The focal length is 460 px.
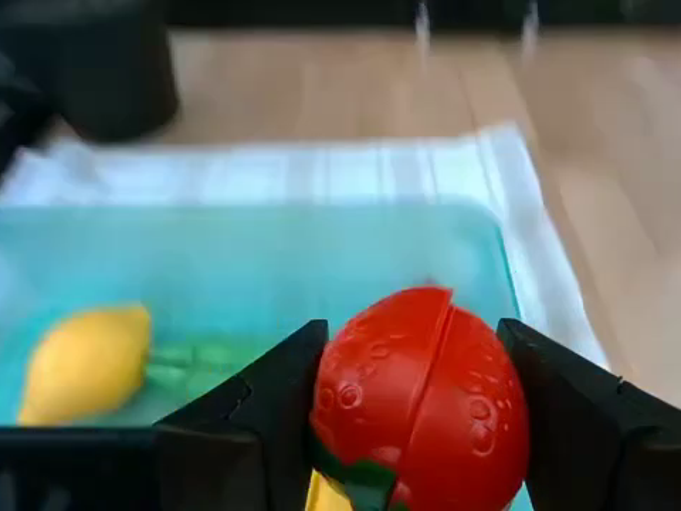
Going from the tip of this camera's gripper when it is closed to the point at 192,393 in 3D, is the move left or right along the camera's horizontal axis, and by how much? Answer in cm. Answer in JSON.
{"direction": "left", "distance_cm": 8.0}

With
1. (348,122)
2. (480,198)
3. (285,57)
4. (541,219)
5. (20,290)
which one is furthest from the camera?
(285,57)

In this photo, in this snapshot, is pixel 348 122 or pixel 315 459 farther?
pixel 348 122

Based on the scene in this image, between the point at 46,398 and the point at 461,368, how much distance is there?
0.186 meters

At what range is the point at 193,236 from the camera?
0.246 meters

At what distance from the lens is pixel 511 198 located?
29.3cm

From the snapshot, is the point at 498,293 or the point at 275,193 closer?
the point at 498,293

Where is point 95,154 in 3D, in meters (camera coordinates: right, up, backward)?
(-0.178, 0.074, -0.348)

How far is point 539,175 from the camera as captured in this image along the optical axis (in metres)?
0.319

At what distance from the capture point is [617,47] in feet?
1.442

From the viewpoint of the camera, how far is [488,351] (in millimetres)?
82

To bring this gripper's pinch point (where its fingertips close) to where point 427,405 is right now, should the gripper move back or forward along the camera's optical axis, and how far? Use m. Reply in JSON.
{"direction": "back", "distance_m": 0.037}

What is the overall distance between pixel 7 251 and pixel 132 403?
0.322 ft

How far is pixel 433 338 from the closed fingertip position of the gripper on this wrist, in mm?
29

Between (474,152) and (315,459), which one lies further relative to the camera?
(474,152)

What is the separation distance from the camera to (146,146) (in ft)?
1.178

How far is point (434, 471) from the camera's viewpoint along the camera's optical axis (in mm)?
69

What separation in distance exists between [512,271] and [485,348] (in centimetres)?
19.1

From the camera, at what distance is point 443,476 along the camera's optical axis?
0.069 metres

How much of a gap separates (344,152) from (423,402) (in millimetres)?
282

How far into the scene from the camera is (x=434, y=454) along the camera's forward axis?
0.069m

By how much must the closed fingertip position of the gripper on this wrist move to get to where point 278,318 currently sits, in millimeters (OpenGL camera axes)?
(-50, -13, -139)

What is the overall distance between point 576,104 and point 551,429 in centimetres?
38.0

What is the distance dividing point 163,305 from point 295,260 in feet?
0.246

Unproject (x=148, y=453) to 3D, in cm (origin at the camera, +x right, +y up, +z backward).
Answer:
(-1.5, -1.5, -3.6)

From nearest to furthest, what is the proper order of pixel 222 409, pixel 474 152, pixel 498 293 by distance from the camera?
1. pixel 222 409
2. pixel 498 293
3. pixel 474 152

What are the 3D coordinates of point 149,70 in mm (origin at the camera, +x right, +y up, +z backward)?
(-134, 131, -333)
